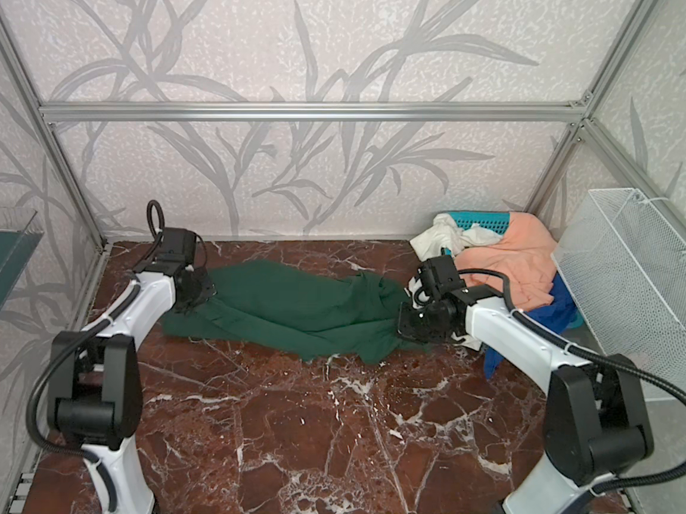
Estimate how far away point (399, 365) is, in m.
0.995
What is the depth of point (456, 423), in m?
0.905
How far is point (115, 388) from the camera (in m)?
0.510
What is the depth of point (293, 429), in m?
0.896
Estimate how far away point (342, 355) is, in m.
1.003
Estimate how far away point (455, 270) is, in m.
0.756
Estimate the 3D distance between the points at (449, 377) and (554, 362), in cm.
47.9
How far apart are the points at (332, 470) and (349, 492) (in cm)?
5.0
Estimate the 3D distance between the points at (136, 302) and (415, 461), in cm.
61.2
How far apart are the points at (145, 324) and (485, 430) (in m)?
0.710
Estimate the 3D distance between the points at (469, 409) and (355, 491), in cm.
30.4
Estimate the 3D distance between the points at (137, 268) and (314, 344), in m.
0.435
